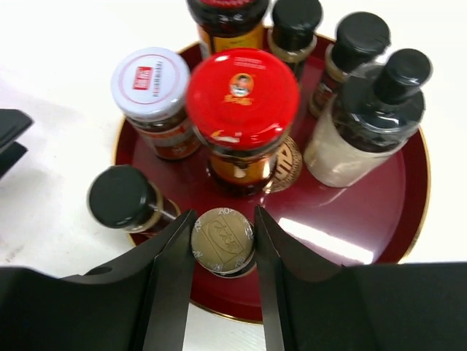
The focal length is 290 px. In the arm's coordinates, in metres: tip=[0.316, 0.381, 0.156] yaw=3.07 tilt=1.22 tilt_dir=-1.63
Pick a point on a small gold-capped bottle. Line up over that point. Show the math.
Small gold-capped bottle: at (222, 240)
Where the gripper would land: (225, 215)
Offset right in the picture ≈ 0.000 m
Offset up in the picture ≈ -0.015 m
Picture right, in the arm's axes = (cos(yaw), sin(yaw)) = (cos(3.07), sin(3.07)) = (-0.997, 0.072)
Picture up, in the arm's axes = (-sin(yaw), cos(yaw)) = (-0.072, -0.997)
Move = offset right · picture right + offset up · picture up = 0.000 · (-0.997, 0.072) + (-0.015) · (-0.072, -0.997) = (0.001, 0.015) m
New position = tip + move = (0.316, 0.381) + (0.001, 0.015) = (0.317, 0.396) m
Length of the move = √(0.001² + 0.015²) = 0.015 m
Lined up before the move (within 0.02 m)? 0.015 < 0.02, so yes
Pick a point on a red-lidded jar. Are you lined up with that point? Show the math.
Red-lidded jar: at (242, 99)
Where the gripper would land: (225, 215)
Offset right in the picture ≈ 0.010 m
Offset up in the picture ≈ 0.064 m
Picture right, in the arm's axes = (cos(yaw), sin(yaw)) = (cos(3.07), sin(3.07)) = (-0.997, 0.072)
Picture up, in the arm's axes = (-sin(yaw), cos(yaw)) = (-0.072, -0.997)
Move = offset right · picture right + offset up · picture up = 0.010 · (-0.997, 0.072) + 0.064 · (-0.072, -0.997) = (-0.015, -0.063) m
New position = tip + move = (0.316, 0.381) + (-0.015, -0.063) = (0.301, 0.318) m
Length of the move = √((-0.015)² + (-0.063)²) = 0.065 m
Lined up (within 0.02 m)? 0.065 ≥ 0.02, so no
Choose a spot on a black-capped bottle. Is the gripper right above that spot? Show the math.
Black-capped bottle: at (122, 196)
Where the gripper would land: (225, 215)
Offset right in the picture ≈ -0.067 m
Offset up in the picture ≈ 0.019 m
Picture right, in the arm's axes = (cos(yaw), sin(yaw)) = (cos(3.07), sin(3.07)) = (-0.997, 0.072)
Picture up, in the arm's axes = (-sin(yaw), cos(yaw)) = (-0.072, -0.997)
Move = offset right · picture right + offset up · picture up = -0.067 · (-0.997, 0.072) + 0.019 · (-0.072, -0.997) = (0.065, -0.024) m
New position = tip + move = (0.316, 0.381) + (0.065, -0.024) = (0.381, 0.357) m
Length of the move = √(0.065² + (-0.024)²) = 0.069 m
Lined up (within 0.02 m)? 0.069 ≥ 0.02, so no
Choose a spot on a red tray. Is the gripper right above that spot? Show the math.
Red tray: at (350, 220)
Where the gripper would land: (225, 215)
Offset right in the picture ≈ 0.111 m
Offset up in the picture ≈ 0.022 m
Picture right, in the arm's axes = (cos(yaw), sin(yaw)) = (cos(3.07), sin(3.07)) = (-0.997, 0.072)
Picture up, in the arm's axes = (-sin(yaw), cos(yaw)) = (-0.072, -0.997)
Move = offset right · picture right + offset up · picture up = 0.111 · (-0.997, 0.072) + 0.022 · (-0.072, -0.997) = (-0.112, -0.014) m
New position = tip + move = (0.316, 0.381) + (-0.112, -0.014) = (0.204, 0.367) m
Length of the move = √((-0.112)² + (-0.014)²) = 0.113 m
Lined up (within 0.02 m)? 0.113 ≥ 0.02, so no
